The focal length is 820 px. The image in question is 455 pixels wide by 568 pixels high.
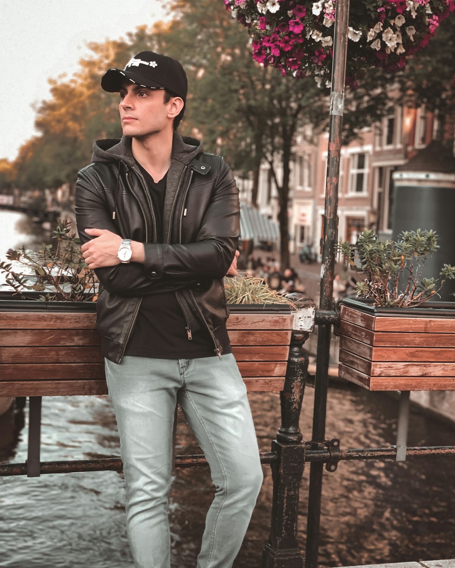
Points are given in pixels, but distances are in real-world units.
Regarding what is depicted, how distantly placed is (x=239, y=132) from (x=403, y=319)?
2262 cm

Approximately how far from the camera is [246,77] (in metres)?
24.2

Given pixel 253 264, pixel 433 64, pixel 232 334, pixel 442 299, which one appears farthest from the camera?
pixel 253 264

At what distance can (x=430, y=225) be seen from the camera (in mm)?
9344

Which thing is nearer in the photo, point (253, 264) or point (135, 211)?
point (135, 211)

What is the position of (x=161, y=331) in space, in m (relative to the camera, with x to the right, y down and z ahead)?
(-0.21, 0.15, 2.58)

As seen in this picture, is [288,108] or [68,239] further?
[288,108]

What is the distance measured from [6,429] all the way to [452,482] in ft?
19.0

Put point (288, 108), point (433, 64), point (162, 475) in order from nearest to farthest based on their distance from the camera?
1. point (162, 475)
2. point (433, 64)
3. point (288, 108)

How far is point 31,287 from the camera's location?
3322 mm

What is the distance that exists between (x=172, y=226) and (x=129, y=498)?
0.88 m

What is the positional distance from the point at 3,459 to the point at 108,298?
747 centimetres

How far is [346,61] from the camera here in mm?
3943

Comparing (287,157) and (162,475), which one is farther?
(287,157)

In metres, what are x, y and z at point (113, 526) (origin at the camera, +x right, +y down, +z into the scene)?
(-0.98, 2.08, 6.99)

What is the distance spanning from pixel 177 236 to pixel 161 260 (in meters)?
0.16

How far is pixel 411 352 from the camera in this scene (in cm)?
338

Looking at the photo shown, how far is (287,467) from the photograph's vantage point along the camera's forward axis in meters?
3.37

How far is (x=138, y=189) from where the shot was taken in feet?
8.68

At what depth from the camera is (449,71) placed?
1980cm

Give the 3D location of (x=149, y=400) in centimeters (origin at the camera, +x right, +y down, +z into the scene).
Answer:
(-25, 37, 258)

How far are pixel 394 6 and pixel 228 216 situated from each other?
1.72 m

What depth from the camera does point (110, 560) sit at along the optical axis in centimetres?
621
